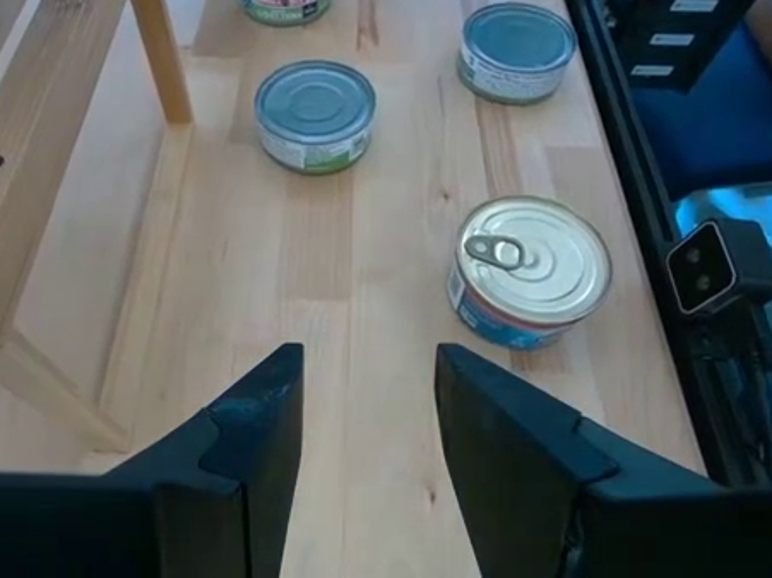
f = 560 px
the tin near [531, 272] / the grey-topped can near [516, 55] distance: 20.0 cm
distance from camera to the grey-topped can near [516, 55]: 41.5 cm
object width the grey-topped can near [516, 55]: 7.8 cm
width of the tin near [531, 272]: 8.1 cm
